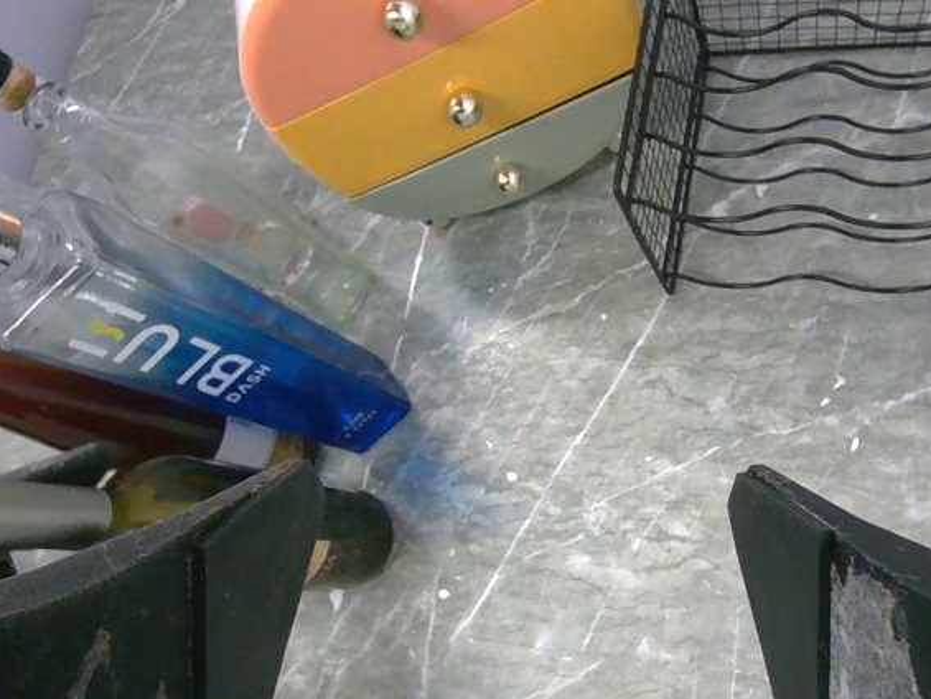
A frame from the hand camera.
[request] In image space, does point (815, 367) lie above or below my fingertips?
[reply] above
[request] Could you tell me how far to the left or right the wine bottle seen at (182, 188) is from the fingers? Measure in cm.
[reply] left 21.7 cm
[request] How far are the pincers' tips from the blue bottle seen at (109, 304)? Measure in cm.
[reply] 25.7 cm
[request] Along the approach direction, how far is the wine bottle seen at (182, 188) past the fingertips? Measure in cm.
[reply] 28.5 cm
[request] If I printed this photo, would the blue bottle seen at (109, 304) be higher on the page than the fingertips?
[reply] yes
